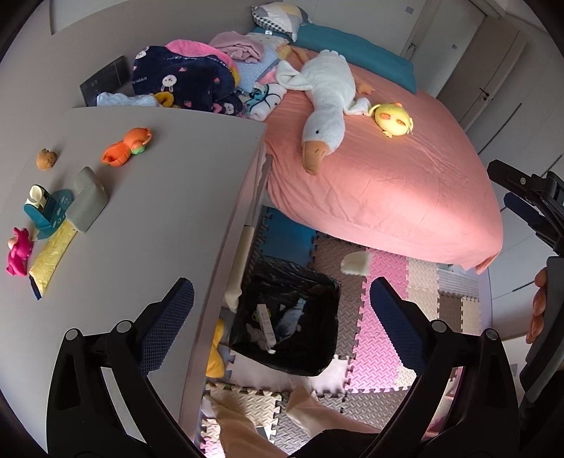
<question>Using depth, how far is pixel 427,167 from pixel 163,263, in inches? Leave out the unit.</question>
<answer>41.8</answer>
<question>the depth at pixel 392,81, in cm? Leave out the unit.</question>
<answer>132.3</answer>
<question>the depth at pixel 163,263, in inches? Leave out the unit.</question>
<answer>7.2</answer>
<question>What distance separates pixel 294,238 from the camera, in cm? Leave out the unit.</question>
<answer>106.1</answer>
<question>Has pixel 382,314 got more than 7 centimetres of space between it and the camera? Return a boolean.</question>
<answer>true</answer>
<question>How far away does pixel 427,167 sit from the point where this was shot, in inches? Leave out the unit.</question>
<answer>32.7</answer>
